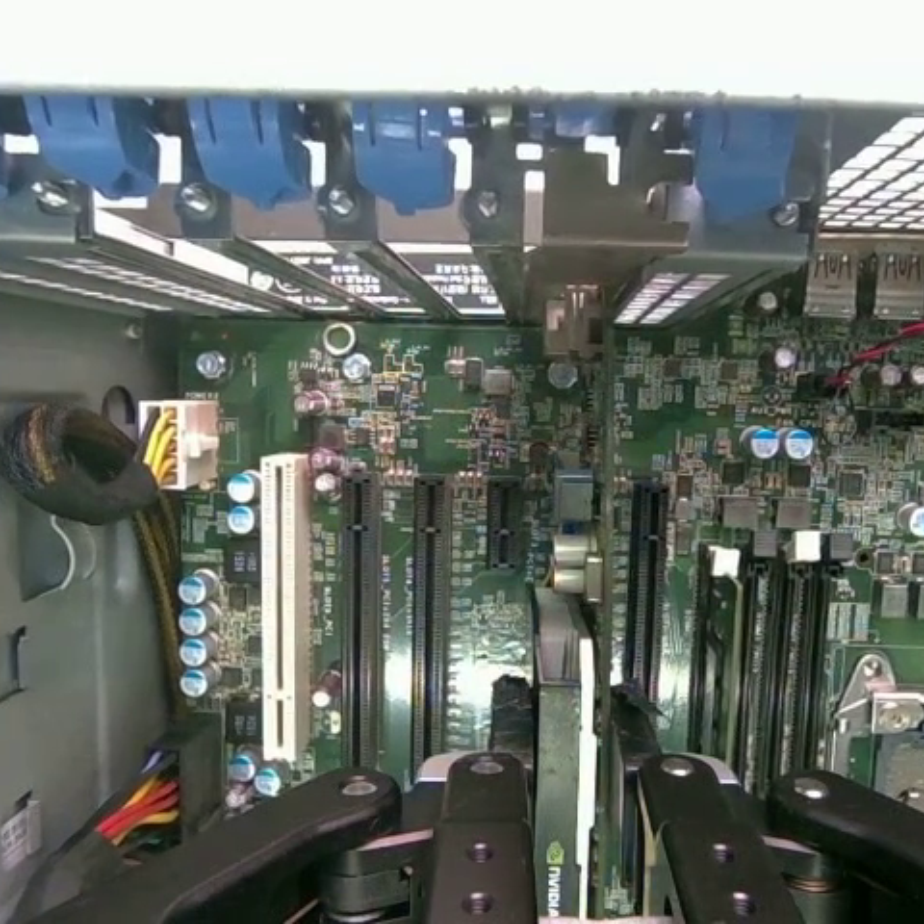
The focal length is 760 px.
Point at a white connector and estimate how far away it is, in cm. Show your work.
Location: (197, 441)
Opposite edges: (179, 401), (179, 489)
Apparent size = 489 − 401 = 88 px
True size ≈ 2.3 cm
Depth = focal length × true size ÷ apparent size = 760 × 2.3 ÷ 88 = 19.9 cm
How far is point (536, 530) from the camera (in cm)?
21.7
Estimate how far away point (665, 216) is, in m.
0.103
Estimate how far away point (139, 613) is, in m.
0.211
